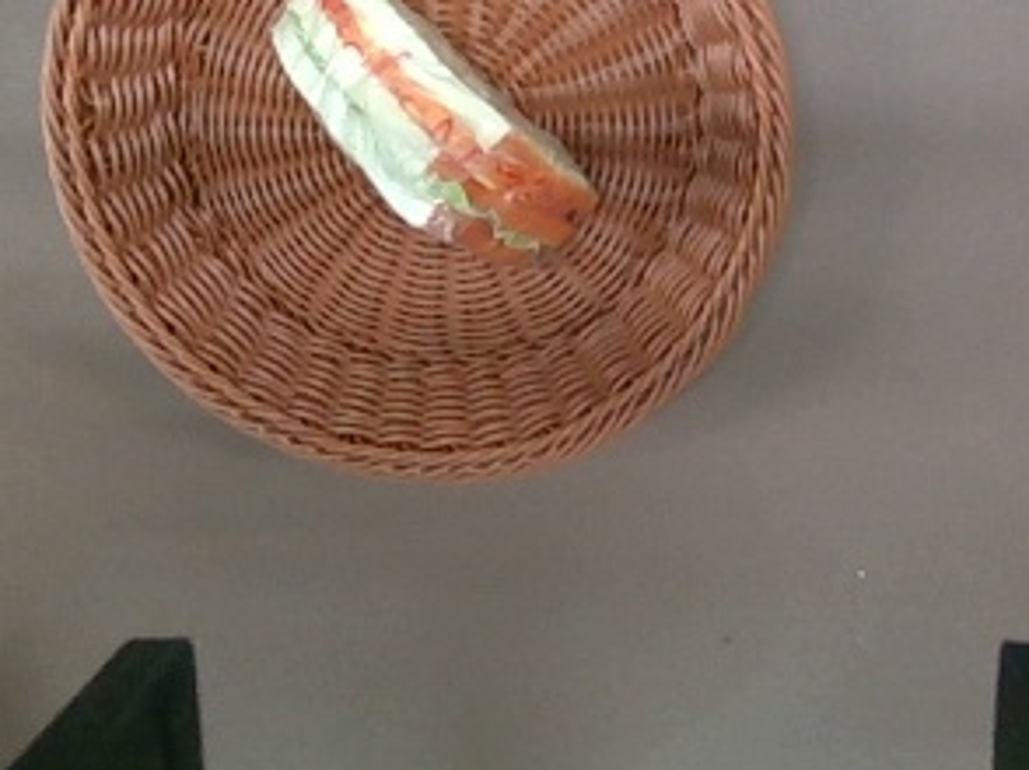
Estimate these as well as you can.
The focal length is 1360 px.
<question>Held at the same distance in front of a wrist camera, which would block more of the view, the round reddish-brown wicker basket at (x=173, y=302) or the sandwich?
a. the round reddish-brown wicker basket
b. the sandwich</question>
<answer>a.</answer>
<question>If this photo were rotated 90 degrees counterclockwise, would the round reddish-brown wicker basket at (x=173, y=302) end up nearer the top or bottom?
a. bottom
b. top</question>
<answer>a.</answer>
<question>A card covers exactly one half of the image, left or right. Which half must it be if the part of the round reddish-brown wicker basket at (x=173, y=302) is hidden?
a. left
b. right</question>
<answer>a.</answer>
